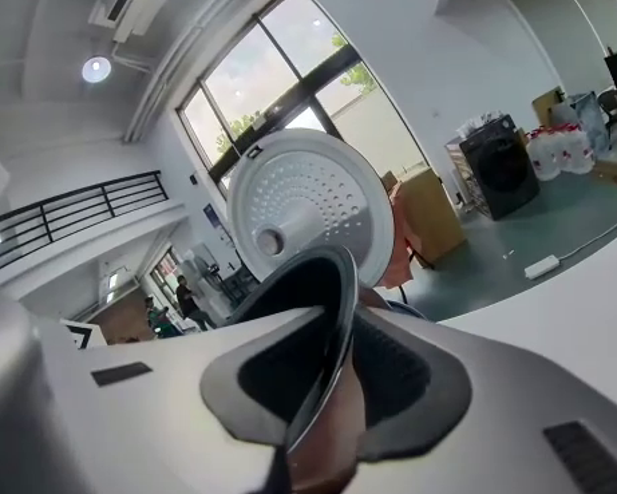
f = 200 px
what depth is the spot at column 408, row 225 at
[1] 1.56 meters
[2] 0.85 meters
[1]
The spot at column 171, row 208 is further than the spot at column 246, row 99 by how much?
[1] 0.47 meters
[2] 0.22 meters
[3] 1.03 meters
[3]
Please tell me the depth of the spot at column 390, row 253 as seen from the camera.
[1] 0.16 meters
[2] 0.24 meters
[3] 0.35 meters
[2]
